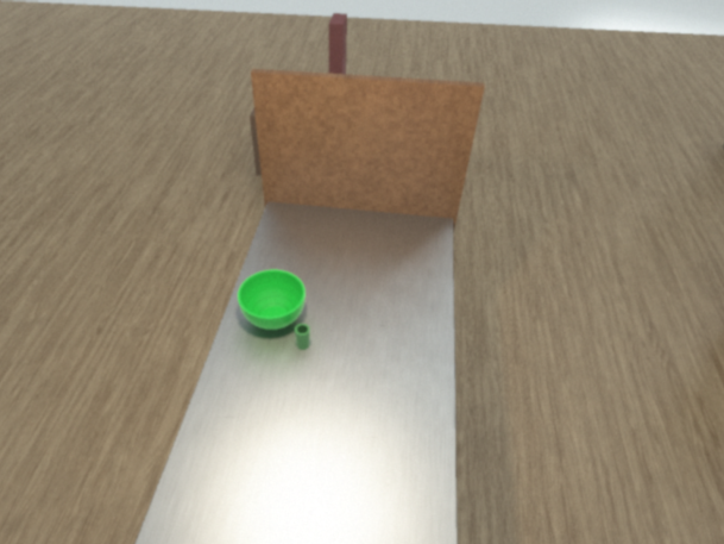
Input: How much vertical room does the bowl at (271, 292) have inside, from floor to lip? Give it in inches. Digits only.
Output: 3.0
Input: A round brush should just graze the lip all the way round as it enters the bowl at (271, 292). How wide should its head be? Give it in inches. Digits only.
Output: 5.6
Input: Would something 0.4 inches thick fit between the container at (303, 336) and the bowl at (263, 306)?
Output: Yes.
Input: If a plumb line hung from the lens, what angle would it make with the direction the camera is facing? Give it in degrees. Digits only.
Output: 46
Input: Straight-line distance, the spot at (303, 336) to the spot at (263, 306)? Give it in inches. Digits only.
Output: 6.5
